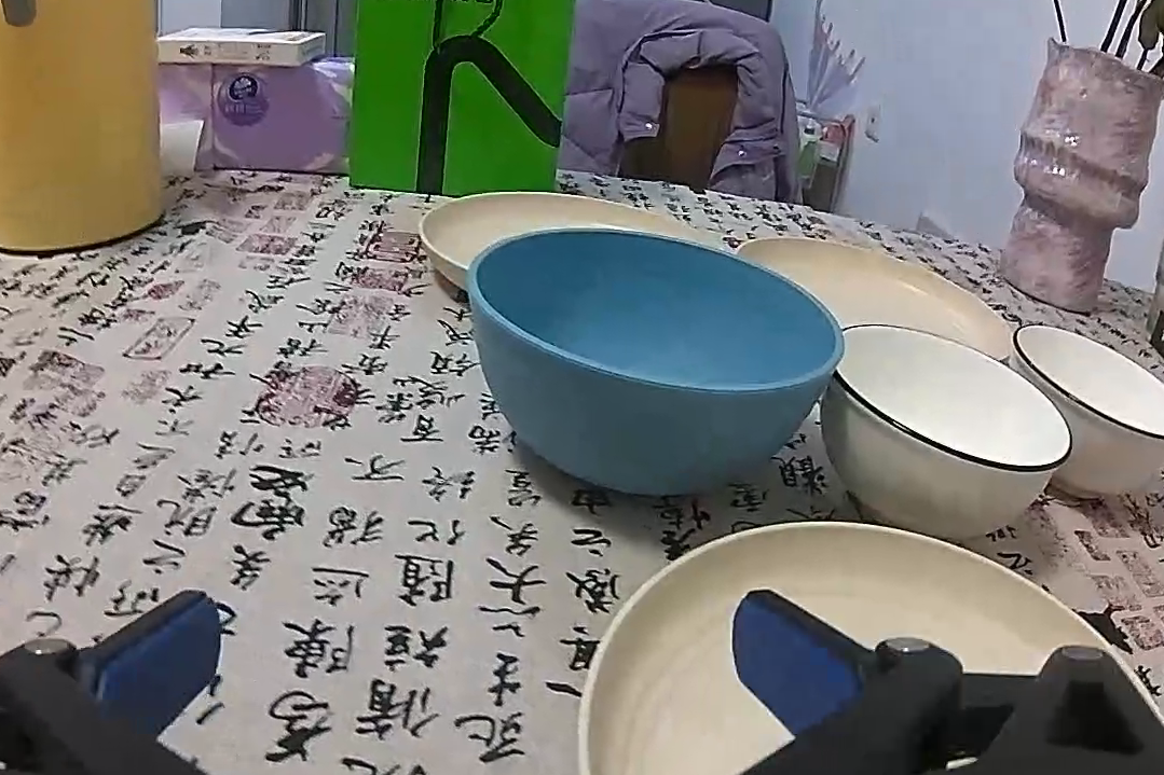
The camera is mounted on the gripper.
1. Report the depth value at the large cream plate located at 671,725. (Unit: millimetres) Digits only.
212
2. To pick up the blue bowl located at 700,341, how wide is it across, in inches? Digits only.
4.8
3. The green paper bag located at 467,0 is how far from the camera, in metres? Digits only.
0.567
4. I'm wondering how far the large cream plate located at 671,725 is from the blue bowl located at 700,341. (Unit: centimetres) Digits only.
19.1
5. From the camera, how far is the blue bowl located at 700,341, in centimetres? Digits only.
35.5
